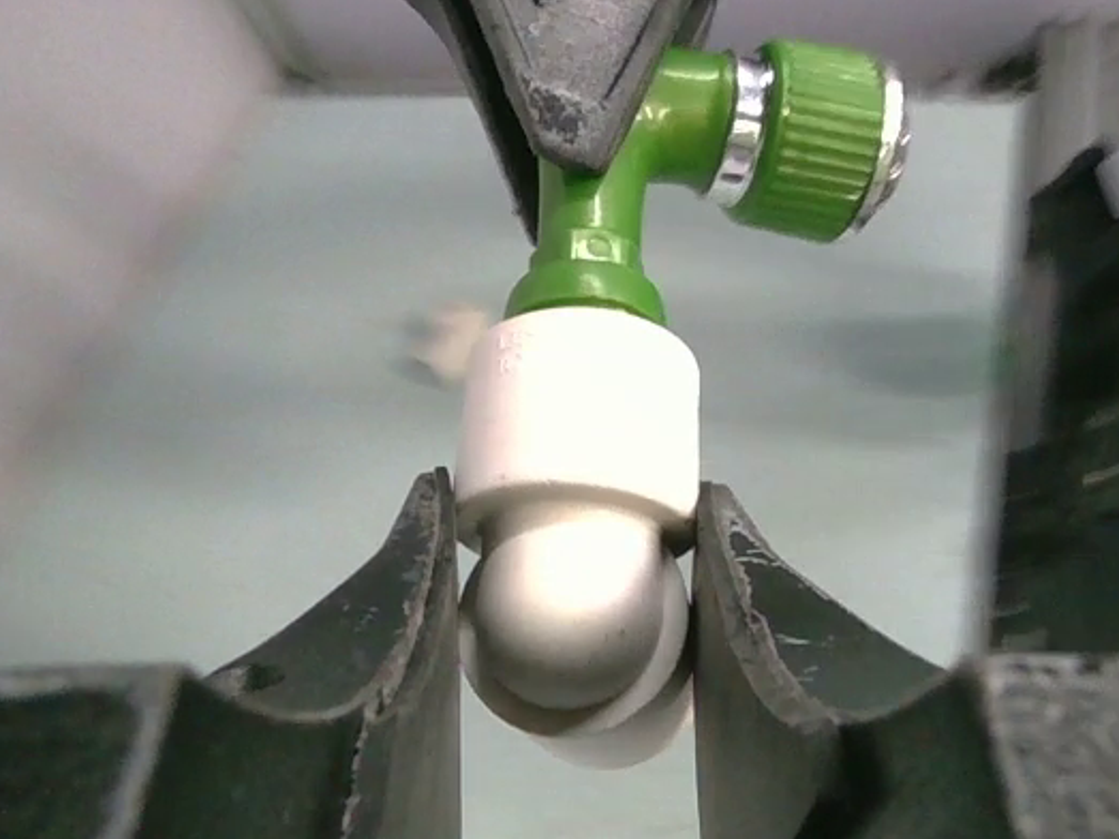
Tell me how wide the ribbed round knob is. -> 1.1 inches
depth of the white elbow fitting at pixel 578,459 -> 4.9 inches
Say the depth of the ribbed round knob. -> 7.1 inches
